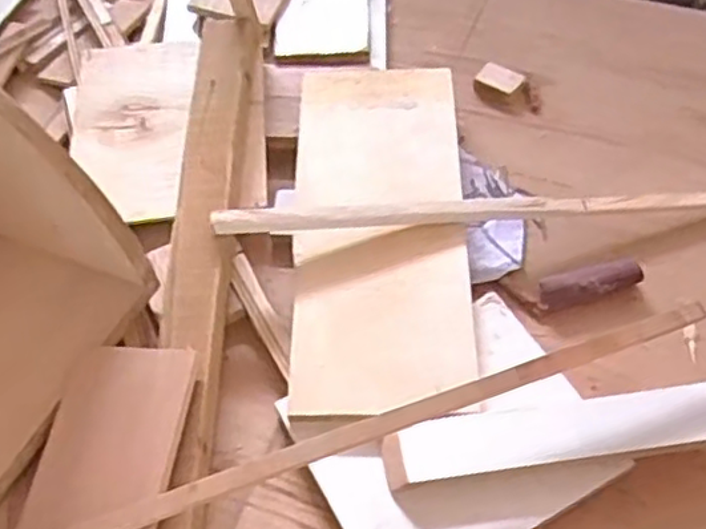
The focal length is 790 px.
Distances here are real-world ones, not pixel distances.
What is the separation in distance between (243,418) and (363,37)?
0.515 meters

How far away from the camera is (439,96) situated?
2.929ft

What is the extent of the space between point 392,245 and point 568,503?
0.946 feet

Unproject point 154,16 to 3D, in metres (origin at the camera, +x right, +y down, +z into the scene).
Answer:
(-0.257, -0.323, 1.032)

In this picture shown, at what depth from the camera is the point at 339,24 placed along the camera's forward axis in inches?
39.34

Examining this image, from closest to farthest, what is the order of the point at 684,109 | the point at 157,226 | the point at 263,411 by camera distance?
1. the point at 263,411
2. the point at 157,226
3. the point at 684,109

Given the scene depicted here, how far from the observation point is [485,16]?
1.047 meters

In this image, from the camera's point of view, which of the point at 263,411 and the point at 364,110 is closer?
the point at 263,411

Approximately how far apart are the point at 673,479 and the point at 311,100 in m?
0.540

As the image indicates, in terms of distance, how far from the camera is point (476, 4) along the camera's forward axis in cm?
106.0

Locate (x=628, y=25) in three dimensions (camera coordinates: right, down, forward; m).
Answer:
(0.356, -0.308, 1.010)

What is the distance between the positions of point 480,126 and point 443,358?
13.33 inches

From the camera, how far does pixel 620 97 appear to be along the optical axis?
936mm

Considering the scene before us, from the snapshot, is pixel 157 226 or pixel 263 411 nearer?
pixel 263 411

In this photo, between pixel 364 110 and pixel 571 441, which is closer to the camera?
pixel 571 441

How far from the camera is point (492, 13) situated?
1.047m

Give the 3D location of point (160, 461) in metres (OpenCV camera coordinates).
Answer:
(-0.153, 0.156, 0.627)

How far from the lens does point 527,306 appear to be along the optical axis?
2.528 ft

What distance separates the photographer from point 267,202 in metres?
0.847

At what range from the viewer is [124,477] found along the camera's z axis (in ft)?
2.039

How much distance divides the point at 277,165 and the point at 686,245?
43.8cm

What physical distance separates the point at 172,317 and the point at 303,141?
0.260 metres

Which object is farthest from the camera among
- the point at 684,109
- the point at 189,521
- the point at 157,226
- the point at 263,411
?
the point at 684,109
